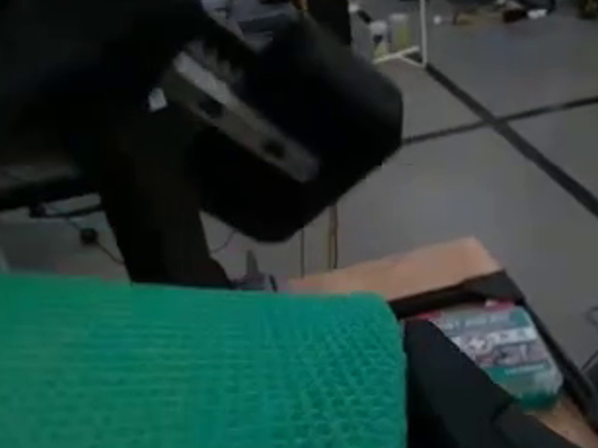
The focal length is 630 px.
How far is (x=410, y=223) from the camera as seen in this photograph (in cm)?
236.8

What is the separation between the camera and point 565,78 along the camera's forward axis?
321.1 centimetres

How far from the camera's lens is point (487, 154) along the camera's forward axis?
8.864 ft

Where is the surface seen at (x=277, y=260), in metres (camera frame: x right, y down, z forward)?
(-0.072, 0.127, 2.195)

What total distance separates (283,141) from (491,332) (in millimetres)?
576

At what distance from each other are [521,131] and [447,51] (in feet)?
3.673

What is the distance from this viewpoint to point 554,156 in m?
2.603

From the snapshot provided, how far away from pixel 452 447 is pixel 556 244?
224.8 centimetres

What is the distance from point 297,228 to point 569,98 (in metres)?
3.209

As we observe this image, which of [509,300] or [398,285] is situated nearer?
[509,300]

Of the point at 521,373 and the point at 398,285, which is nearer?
the point at 521,373

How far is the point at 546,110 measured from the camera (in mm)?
2962

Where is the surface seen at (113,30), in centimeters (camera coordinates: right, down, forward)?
(-3.7, -3.9, 12.8)

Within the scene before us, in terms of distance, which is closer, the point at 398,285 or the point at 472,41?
the point at 398,285

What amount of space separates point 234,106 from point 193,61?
15 mm

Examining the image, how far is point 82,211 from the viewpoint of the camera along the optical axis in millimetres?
2611

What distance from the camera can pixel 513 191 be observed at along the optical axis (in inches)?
96.24

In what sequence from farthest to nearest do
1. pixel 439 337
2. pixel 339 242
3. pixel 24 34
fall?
1. pixel 339 242
2. pixel 24 34
3. pixel 439 337

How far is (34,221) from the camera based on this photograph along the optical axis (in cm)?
259.6

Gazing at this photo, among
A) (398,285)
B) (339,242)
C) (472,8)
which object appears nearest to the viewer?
(398,285)

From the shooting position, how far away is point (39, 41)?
11.7cm

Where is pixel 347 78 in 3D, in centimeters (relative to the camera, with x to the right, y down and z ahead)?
(1.3, -3.7, 16.3)

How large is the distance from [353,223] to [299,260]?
1.147 feet
